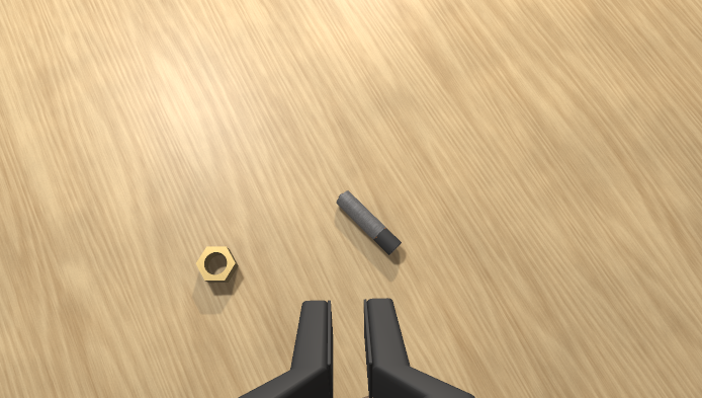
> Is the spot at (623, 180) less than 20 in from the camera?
yes
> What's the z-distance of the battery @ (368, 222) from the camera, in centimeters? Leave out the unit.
26.5
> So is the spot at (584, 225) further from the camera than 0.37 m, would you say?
no
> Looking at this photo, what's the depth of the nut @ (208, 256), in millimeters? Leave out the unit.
258
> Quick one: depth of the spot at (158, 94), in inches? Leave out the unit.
11.6
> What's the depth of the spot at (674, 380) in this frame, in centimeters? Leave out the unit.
25.9
